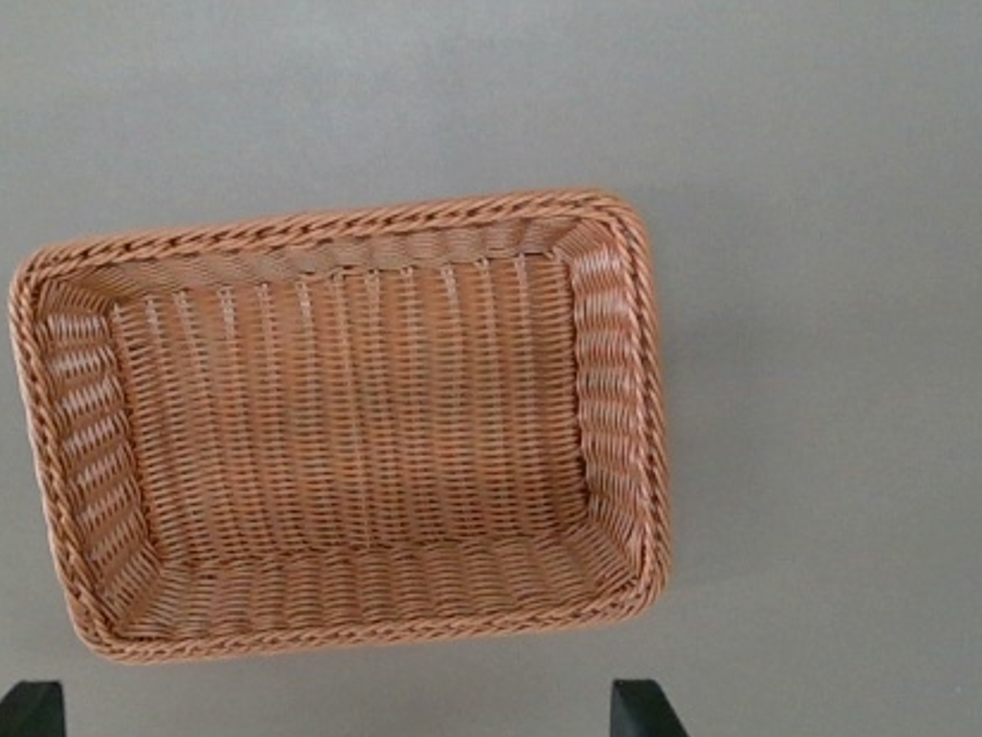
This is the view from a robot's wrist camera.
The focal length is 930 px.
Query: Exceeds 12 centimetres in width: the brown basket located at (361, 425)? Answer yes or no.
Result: Yes.
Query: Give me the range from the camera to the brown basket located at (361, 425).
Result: 56.0 centimetres.
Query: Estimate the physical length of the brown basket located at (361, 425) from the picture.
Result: 33.8 centimetres.
